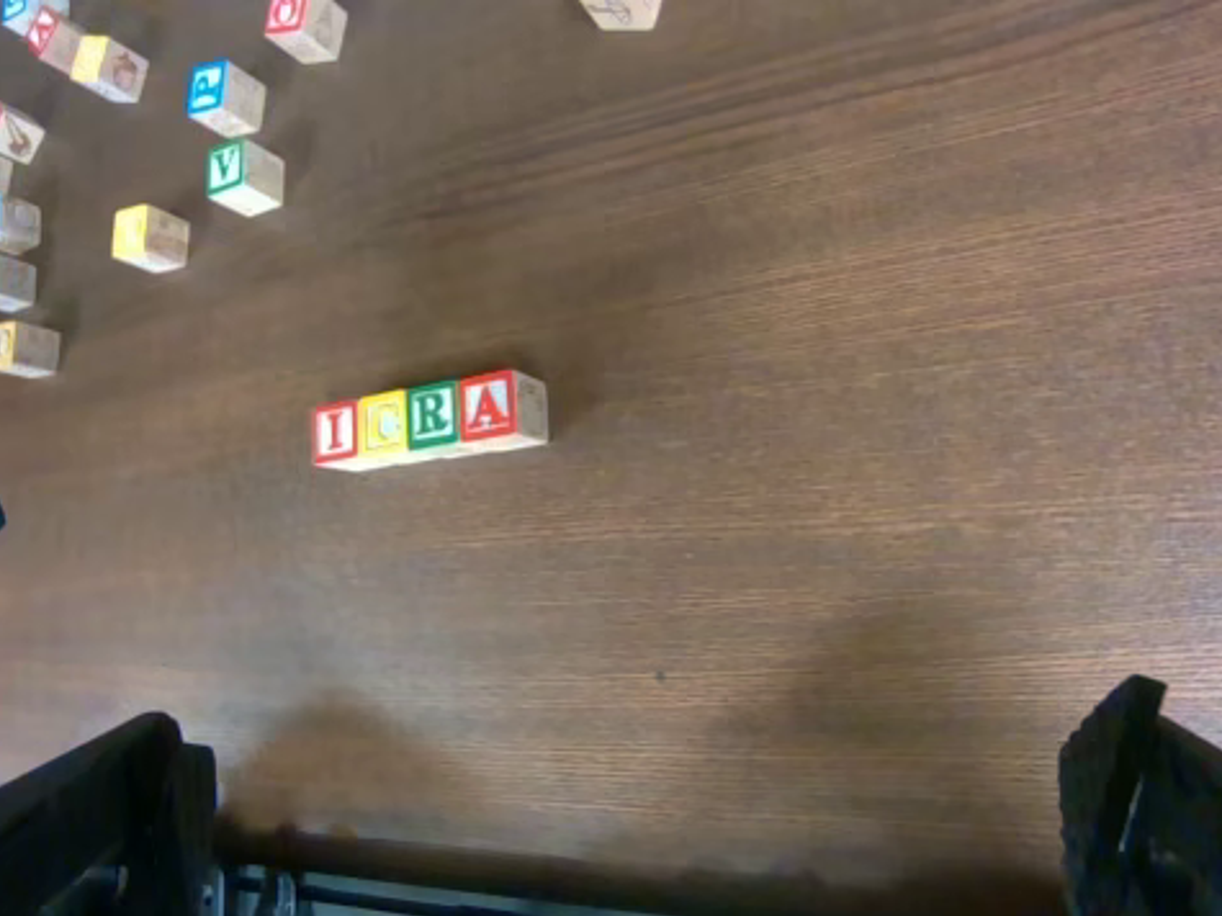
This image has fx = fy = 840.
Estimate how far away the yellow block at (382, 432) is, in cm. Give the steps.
Physical size: about 3.0 cm
Endpoints: (381, 395), (384, 457)
Size in pixels = sqrt((384 - 381)^2 + (457 - 395)^2) = 62 px
Depth = focal length * physical size / size in pixels = 840 * 3.0 / 62 = 40.6 cm
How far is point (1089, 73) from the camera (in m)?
0.314
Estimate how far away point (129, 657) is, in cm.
50.3
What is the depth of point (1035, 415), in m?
0.307
